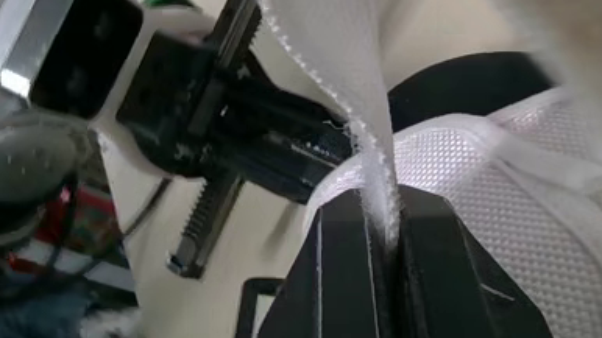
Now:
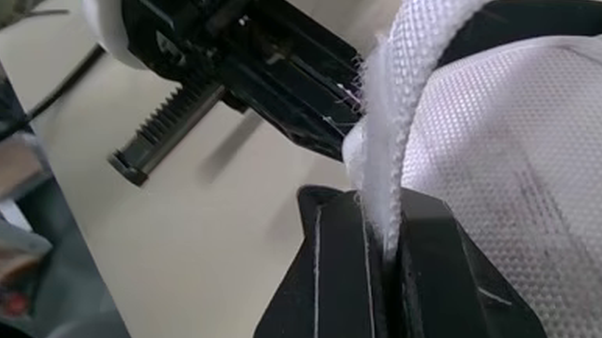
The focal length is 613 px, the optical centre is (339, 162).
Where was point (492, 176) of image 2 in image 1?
hidden
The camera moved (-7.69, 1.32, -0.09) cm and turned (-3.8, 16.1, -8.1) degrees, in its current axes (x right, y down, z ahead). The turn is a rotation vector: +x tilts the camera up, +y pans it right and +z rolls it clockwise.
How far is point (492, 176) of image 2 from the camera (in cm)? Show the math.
In image 1: hidden, so can't triangulate
Depth ≈ 11.5 cm
